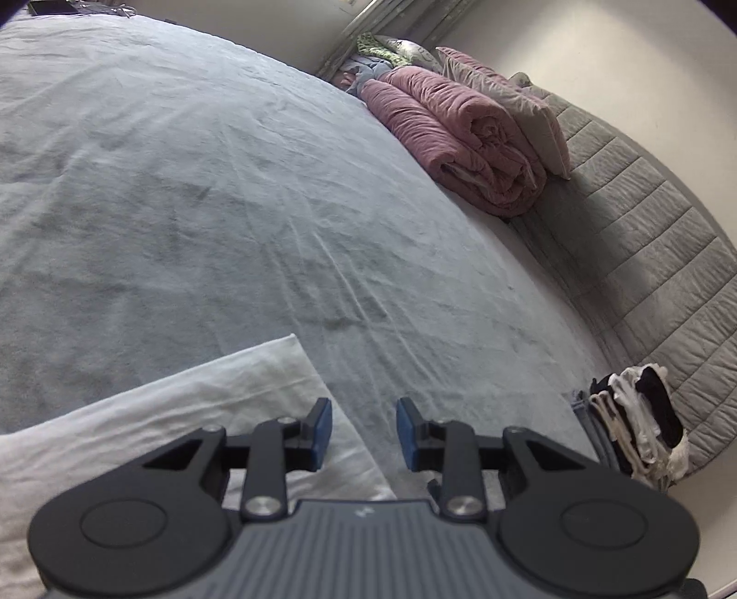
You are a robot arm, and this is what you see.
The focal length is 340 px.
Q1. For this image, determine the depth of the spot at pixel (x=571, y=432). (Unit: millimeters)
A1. About 398 mm.

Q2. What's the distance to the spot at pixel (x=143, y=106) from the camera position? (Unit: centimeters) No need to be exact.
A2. About 28 cm.

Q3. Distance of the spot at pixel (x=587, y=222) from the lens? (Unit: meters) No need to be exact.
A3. About 0.97 m.

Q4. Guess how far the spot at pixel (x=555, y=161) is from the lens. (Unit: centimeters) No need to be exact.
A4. About 96 cm.

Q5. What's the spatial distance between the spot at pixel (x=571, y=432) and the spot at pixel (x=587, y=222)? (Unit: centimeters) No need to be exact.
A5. About 91 cm.

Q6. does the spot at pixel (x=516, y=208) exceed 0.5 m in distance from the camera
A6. Yes.

